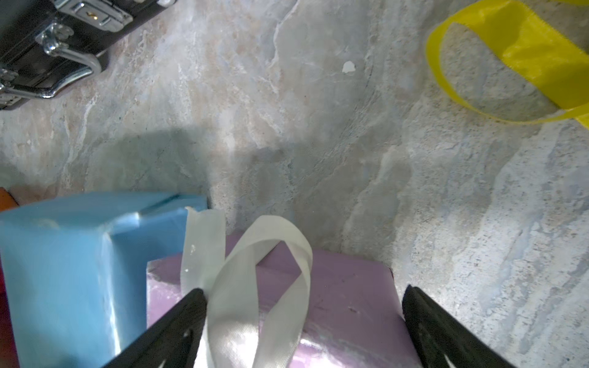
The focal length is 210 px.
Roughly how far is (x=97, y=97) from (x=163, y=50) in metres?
0.102

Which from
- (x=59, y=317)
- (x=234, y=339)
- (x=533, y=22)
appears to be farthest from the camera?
(x=59, y=317)

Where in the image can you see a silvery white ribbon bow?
[255,261]

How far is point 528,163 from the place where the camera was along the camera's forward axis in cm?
12.0

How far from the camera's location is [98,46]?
196 mm

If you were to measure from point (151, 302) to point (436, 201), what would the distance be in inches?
6.93

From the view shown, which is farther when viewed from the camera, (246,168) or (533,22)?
(246,168)

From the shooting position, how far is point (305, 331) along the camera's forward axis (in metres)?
0.082

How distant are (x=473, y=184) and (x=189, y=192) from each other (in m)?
0.223

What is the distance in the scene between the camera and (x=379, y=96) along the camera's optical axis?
5.54 inches

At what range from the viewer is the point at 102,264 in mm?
118

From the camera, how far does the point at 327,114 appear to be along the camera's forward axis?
152 millimetres

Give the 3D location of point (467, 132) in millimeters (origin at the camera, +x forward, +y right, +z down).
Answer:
(128, 104, -28)

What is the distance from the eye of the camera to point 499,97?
4.75 inches

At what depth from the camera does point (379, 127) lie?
5.61 inches

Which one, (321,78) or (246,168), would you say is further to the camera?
(246,168)

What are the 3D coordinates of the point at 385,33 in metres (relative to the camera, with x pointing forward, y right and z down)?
(0.136, 0.056, -0.091)

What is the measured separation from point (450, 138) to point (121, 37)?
0.957 feet
